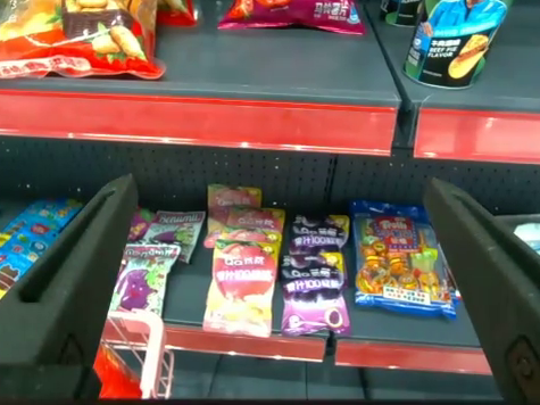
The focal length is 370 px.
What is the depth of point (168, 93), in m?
0.314
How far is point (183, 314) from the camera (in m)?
0.617
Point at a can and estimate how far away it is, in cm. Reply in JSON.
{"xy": [462, 18], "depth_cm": 28.6}
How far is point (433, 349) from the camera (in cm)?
57.7
